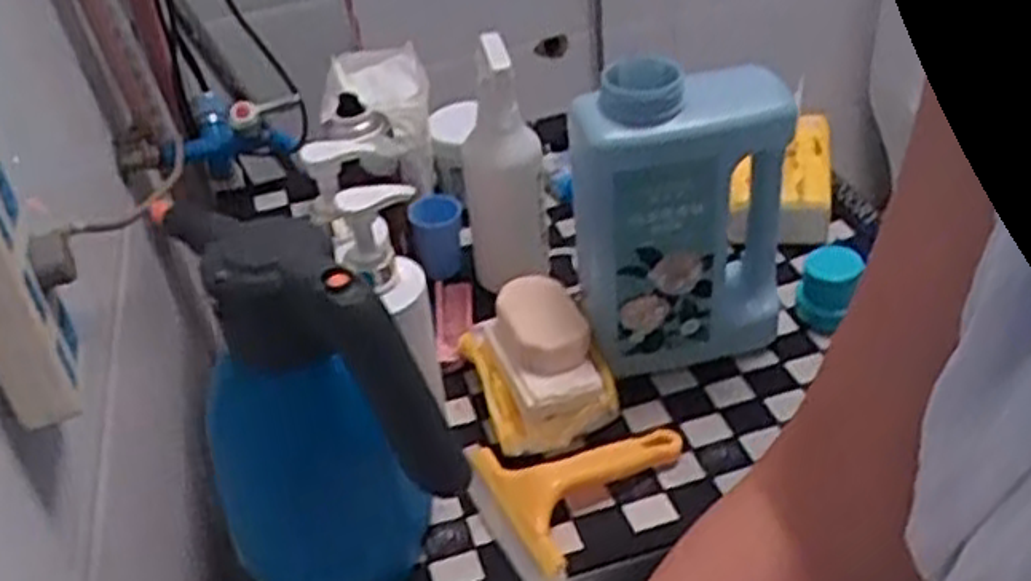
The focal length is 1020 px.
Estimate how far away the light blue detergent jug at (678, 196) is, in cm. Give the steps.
Endpoints: (654, 55), (654, 372)
Actual span ≈ 24.2 cm
Span in the image = 372 − 55 = 317 px
Distance from the camera = focal length × actual span / span in the image = 1020 × 24.2 / 317 = 77.9 cm
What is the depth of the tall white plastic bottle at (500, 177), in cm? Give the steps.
Endpoints: (493, 32), (509, 281)
Actual span ≈ 21.1 cm
Span in the image = √((509 − 493)² + (281 − 32)²) = 250 px
Distance from the camera = focal length × actual span / span in the image = 1020 × 21.1 / 250 = 86.1 cm
